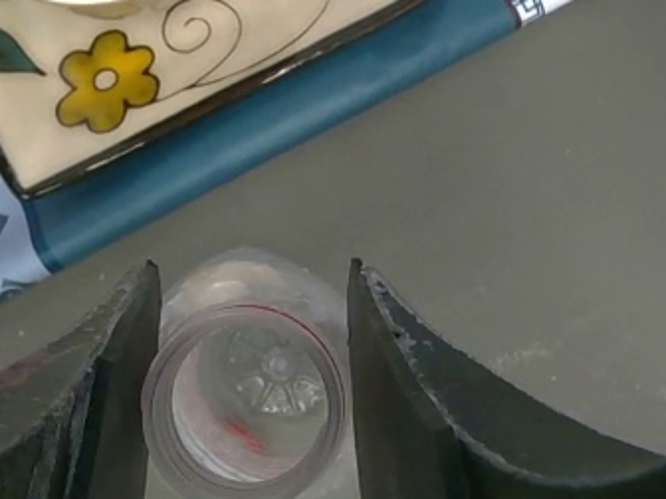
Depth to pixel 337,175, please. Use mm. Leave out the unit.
344

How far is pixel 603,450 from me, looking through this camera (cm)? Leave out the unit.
7.3

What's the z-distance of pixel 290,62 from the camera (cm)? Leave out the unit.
33.0

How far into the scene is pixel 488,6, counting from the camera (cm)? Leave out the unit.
34.1

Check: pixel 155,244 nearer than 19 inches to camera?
yes

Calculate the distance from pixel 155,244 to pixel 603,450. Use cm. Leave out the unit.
28.7

